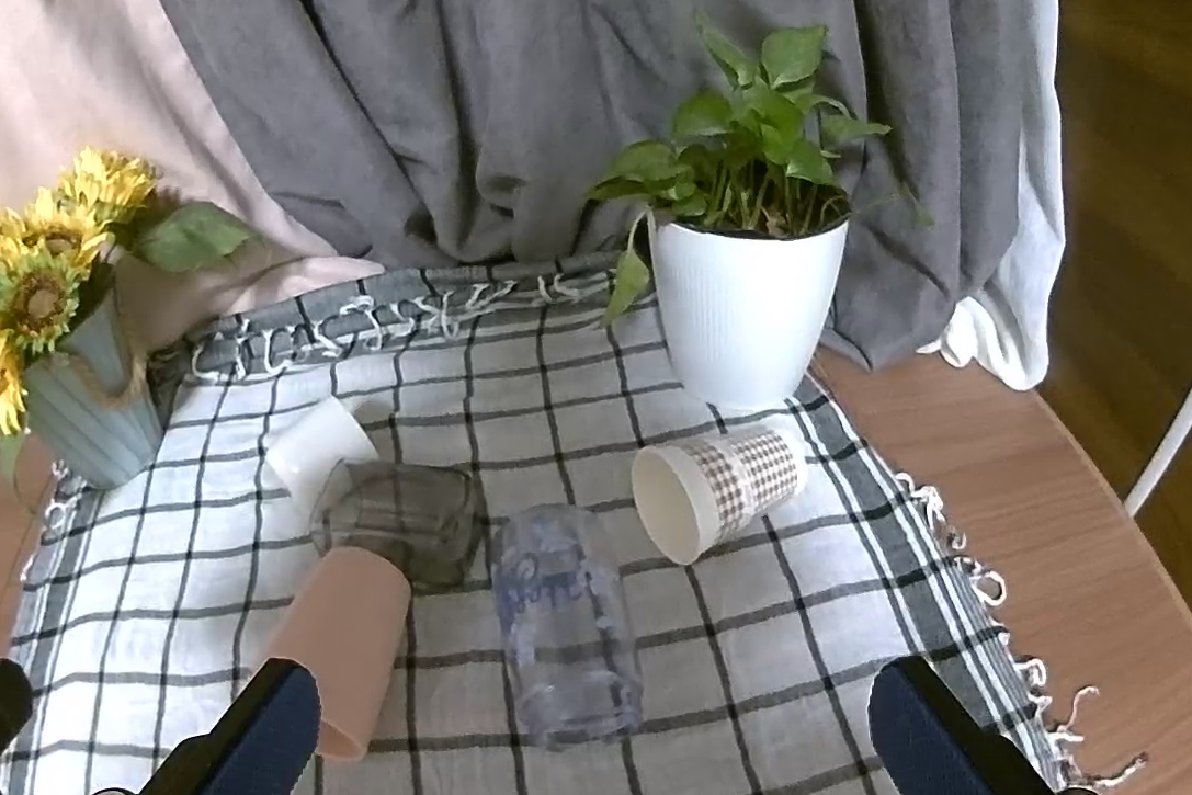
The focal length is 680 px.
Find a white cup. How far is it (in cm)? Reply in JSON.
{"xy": [324, 435], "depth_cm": 43.3}
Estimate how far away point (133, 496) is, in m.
0.49
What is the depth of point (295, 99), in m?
0.42
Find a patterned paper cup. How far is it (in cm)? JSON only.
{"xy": [695, 490], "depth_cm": 37.2}
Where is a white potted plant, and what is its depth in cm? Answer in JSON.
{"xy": [750, 213], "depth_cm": 40.9}
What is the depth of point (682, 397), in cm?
52.0
